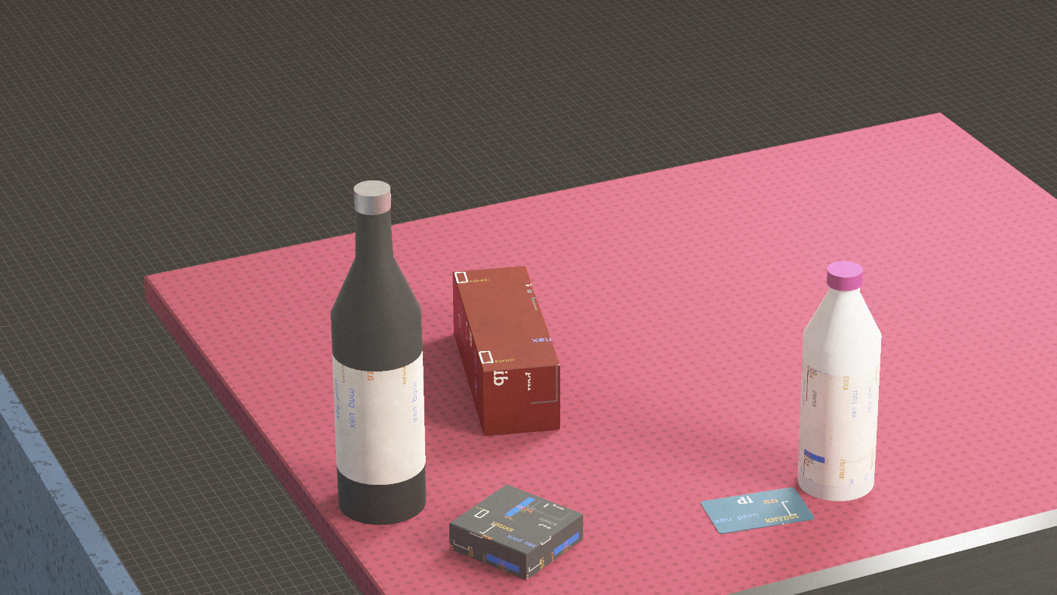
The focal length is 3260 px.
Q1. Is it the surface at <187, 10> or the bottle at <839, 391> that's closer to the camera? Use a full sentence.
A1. The nearer to the camera, of the surface at <187, 10> and the bottle at <839, 391>, is the bottle at <839, 391>.

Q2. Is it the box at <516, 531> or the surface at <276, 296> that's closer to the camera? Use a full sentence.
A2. The nearer to the camera, of the box at <516, 531> and the surface at <276, 296>, is the box at <516, 531>.

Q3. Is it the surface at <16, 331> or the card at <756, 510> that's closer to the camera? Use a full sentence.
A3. The nearer to the camera, of the surface at <16, 331> and the card at <756, 510>, is the card at <756, 510>.

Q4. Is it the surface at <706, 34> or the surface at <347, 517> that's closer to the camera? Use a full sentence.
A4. The nearer to the camera, of the surface at <706, 34> and the surface at <347, 517>, is the surface at <347, 517>.

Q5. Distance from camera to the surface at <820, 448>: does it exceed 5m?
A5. No.

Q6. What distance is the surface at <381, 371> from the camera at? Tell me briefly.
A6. Measured from the camera, the surface at <381, 371> is 2.71m away.

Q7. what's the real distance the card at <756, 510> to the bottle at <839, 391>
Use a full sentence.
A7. A straight line from the card at <756, 510> to the bottle at <839, 391> would be 0.13m long.

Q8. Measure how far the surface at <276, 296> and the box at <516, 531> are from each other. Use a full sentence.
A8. The surface at <276, 296> and the box at <516, 531> sit about 0.53m from each other.

